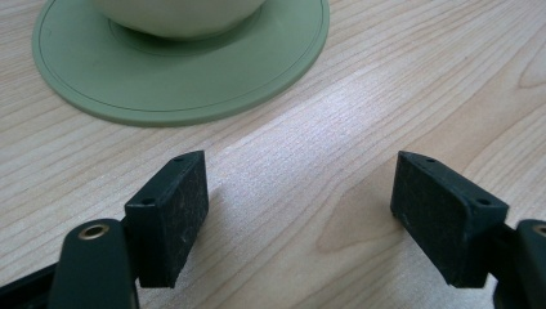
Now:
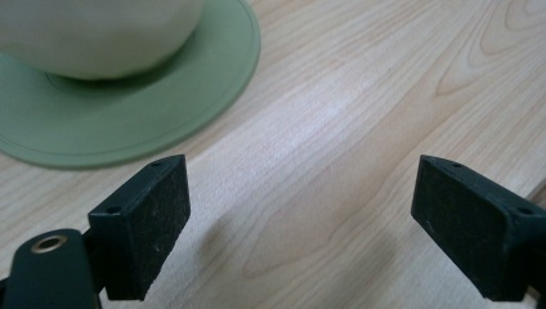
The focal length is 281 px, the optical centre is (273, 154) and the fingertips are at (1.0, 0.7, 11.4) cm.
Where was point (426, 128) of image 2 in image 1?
[508, 120]
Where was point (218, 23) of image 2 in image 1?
out of view
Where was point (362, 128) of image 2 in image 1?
[439, 113]
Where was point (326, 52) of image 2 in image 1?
[398, 34]
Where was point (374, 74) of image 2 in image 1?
[449, 60]
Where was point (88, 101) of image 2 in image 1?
[153, 57]
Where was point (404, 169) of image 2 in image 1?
[487, 158]
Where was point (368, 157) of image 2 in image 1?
[447, 143]
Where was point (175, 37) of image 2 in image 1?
[247, 5]
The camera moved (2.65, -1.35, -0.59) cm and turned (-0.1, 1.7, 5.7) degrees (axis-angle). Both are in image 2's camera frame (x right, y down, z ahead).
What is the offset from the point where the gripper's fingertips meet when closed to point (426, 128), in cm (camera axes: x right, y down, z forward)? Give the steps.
In image 1: (508, 120)
Lens distortion: small
With the camera's turn undone = (508, 120) rotated by (0.1, -1.7, -5.7) degrees = (490, 98)
Disparity in x = 490 - 426 = 64 px
Pixels from centre = 490 - 273 = 217 px
Depth = (focal length × move right - pixels from centre × move ahead) / disparity = (281 × 2.65 - 217 × (-0.59)) / 64 = (744.65 - (-128.03)) / 64 = 872.68 / 64 = 13.6 cm
Right of the camera = (x - centre x) × depth / focal length = (426 - 273) × 13.6 / 281 = 7.4 cm
Down from the camera = (y - centre y) × depth / focal length = (128 - 154) × 13.6 / 281 = -1.3 cm
Offset = (right, down, depth) - fingertips = (7.4, -1.3, 13.6) - (1.0, 0.7, 11.4) = (6.4, -2.0, 2.2) cm
Between the fingers? no
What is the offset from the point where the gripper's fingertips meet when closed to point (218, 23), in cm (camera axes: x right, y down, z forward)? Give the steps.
In image 1: out of view, so can't triangulate
Depth ≈ 16.8 cm
Right of the camera = (x - centre x) × depth / focal length = (218 - 273) × 16.8 / 281 = -3.3 cm
Down from the camera = (y - centre y) × depth / focal length = (23 - 154) × 16.8 / 281 = -7.8 cm
Offset = (right, down, depth) - fingertips = (-3.3, -7.8, 16.8) - (1.0, 0.7, 11.4) = (-4.3, -8.5, 5.4) cm
Between the fingers? no
